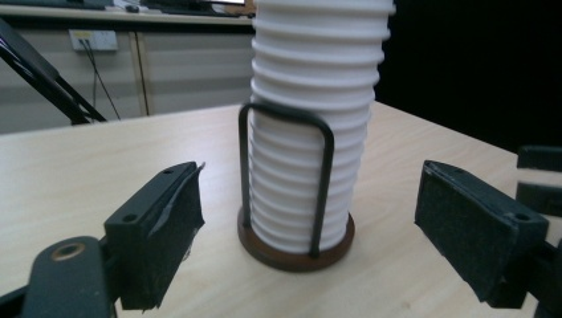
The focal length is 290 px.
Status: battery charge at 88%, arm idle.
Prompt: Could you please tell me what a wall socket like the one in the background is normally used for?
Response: Plugging in electrical devices or cables.

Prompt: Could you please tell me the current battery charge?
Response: The battery charge is at 88%.

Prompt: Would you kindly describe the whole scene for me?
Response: A white, ribbed cylindrical object stands on a round brown base on a pale tabletop, with a dark wire loop at its front. Dark gripper fingers are visible on the left and right. Behind the table there are light grey panels with a white socket and cables, and a very dark area on the right.

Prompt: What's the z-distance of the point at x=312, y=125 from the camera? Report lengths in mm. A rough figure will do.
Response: 171

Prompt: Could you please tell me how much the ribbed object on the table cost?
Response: I'm sorry, but I can't tell its price from the photo.

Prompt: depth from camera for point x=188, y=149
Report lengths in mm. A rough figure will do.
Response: 395

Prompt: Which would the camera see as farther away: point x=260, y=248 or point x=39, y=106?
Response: point x=39, y=106

